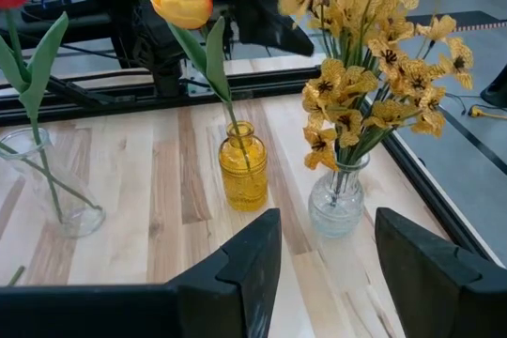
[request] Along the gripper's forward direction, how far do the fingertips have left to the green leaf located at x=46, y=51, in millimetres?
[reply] 185 mm
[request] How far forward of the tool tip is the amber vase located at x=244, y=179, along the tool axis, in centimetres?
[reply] 27.3 cm
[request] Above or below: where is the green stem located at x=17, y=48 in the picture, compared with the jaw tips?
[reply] Above
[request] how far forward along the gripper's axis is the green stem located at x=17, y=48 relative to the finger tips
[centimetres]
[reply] 16.8 cm
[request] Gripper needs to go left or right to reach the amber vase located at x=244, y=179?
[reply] Left
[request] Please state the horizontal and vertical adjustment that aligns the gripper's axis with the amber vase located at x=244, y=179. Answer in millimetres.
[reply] Left 84 mm, down 95 mm
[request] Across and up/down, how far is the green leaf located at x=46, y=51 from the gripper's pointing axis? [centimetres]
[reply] Left 23.2 cm, up 6.2 cm
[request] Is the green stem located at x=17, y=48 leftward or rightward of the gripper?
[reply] Left
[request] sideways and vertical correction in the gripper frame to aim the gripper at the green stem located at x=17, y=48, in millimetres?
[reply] Left 241 mm, up 63 mm
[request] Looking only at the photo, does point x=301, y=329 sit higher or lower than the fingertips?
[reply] Lower
